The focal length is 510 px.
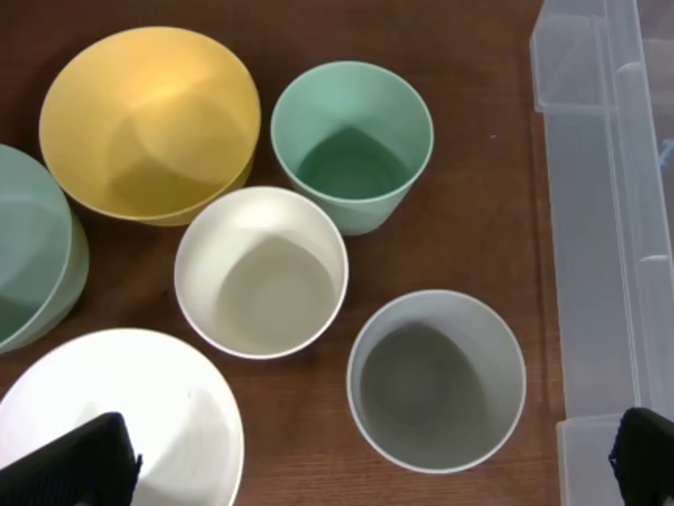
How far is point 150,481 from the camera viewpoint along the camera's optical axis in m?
0.277

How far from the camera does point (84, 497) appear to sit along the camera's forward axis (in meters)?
0.083

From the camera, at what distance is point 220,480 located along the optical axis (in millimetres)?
265

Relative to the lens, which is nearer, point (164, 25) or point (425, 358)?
point (425, 358)

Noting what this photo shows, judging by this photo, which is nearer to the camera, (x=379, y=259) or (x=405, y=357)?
(x=405, y=357)

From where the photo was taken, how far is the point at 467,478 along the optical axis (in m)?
0.276

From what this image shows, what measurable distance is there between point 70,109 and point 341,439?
0.246 meters

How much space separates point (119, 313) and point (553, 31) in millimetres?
314

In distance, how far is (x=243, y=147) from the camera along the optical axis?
0.331 meters

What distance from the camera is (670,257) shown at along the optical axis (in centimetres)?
17.3

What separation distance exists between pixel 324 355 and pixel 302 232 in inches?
3.01

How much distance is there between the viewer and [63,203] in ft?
0.918

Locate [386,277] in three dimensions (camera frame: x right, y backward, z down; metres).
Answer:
(0.031, -0.310, 0.015)

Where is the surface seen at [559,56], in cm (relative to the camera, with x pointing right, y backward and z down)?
(13.3, -29.1, -11.7)

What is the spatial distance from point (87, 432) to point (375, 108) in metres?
0.232

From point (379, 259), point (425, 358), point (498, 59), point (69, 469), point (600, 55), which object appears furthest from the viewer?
point (498, 59)

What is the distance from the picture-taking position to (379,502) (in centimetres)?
27.4

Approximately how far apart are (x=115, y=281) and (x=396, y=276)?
16.8 centimetres

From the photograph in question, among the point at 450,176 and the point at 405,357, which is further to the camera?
the point at 450,176

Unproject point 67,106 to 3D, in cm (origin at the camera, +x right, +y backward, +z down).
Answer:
(-15.4, -30.5, -8.4)

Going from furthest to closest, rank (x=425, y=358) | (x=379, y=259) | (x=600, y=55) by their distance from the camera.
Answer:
(x=379, y=259) > (x=425, y=358) > (x=600, y=55)

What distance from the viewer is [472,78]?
350mm

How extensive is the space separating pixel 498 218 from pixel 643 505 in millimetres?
252
